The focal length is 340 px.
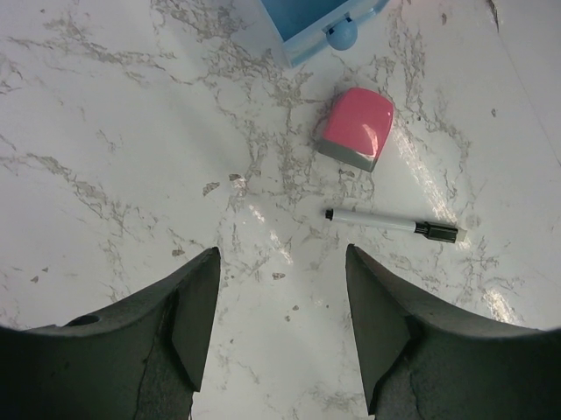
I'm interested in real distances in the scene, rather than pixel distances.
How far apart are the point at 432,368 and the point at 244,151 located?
224 mm

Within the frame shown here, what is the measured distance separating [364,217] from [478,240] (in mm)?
101

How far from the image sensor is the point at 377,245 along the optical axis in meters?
0.284

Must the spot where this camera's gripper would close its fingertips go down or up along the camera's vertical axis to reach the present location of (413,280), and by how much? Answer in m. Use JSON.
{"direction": "down", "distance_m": 0.040}

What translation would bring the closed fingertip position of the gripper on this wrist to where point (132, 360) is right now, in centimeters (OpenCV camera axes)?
(-2.7, 1.0, -8.4)

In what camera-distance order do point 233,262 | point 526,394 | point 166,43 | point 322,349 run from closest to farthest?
point 526,394, point 166,43, point 233,262, point 322,349

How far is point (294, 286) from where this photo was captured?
29.2cm

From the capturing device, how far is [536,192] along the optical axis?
0.899 ft

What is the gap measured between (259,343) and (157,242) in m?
0.126

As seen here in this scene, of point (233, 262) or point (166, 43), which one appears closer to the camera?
point (166, 43)

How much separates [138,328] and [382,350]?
0.207 feet

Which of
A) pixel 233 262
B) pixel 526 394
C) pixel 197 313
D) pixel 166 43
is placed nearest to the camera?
pixel 526 394

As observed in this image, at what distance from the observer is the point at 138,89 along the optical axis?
0.253 metres

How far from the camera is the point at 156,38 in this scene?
245 millimetres

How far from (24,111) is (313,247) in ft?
0.804

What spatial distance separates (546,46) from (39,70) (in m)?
0.371

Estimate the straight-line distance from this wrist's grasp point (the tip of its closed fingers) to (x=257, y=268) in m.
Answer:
0.144

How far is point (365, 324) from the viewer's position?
111mm

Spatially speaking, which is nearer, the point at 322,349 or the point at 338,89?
the point at 338,89

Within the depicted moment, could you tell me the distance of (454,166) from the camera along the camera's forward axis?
0.268m

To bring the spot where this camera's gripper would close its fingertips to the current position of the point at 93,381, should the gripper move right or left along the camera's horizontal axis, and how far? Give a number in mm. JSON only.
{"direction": "left", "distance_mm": 30}

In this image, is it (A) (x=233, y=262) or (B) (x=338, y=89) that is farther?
(A) (x=233, y=262)

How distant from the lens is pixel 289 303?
296mm

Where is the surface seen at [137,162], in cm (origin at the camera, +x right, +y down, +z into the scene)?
(-11.5, -3.8, 26.6)

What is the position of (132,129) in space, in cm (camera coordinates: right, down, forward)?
(-11.6, -6.2, 26.0)

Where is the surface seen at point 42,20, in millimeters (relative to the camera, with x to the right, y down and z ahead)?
(-172, -136, 242)

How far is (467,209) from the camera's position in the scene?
27.7cm
